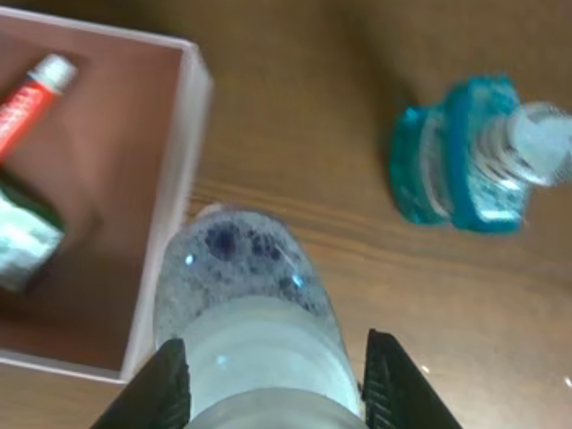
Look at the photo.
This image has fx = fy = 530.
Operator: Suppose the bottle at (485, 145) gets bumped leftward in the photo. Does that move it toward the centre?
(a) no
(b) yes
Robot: b
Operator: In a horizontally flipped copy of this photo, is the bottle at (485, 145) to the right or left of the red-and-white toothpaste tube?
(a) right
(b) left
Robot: b
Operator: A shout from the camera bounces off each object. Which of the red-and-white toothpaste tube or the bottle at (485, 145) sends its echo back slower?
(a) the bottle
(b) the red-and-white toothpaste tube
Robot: b
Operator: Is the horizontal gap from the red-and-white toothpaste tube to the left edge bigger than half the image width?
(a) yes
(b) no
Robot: b
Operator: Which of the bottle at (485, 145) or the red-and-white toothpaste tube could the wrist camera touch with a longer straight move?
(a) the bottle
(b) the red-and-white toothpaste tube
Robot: b
